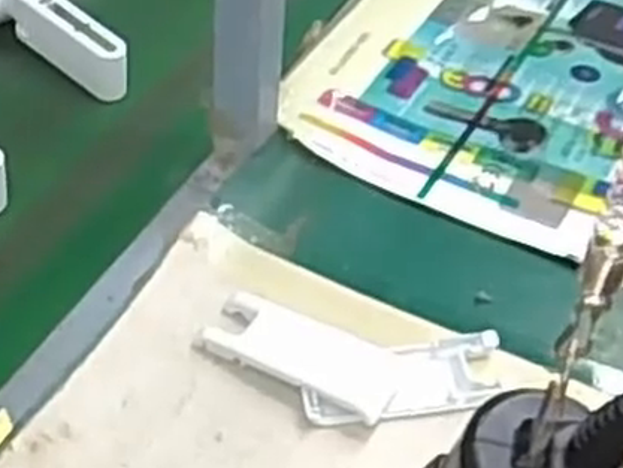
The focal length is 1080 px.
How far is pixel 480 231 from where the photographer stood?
64.4cm

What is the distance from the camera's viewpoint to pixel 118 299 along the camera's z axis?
570 mm

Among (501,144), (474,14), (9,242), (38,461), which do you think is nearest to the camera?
(38,461)

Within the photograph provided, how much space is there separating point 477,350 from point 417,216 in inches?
4.54

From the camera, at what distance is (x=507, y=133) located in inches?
28.01

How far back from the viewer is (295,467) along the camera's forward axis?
517mm

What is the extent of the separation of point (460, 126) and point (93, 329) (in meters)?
0.29

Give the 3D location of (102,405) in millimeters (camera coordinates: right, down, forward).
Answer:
(-104, 85, 528)

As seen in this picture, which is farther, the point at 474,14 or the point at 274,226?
the point at 474,14

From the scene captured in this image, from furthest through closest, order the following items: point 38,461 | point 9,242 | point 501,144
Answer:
point 501,144
point 9,242
point 38,461

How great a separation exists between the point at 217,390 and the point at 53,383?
0.271 ft

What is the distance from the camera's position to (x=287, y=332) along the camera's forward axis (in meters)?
0.56

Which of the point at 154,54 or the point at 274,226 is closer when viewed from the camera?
the point at 274,226

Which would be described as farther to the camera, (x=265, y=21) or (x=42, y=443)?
(x=265, y=21)

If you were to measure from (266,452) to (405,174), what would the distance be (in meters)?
0.22

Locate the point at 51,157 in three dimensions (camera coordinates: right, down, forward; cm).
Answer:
(-16.6, -4.9, 67.6)

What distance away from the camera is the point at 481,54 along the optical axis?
2.551 ft

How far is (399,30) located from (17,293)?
0.35 meters

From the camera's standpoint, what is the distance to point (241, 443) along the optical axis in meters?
0.53

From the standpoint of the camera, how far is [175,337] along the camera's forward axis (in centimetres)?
56.3

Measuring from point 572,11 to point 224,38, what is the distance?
1.084 ft

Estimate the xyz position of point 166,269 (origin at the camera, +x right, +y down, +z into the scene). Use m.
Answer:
(-0.079, 0.020, 0.587)

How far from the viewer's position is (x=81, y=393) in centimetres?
52.7
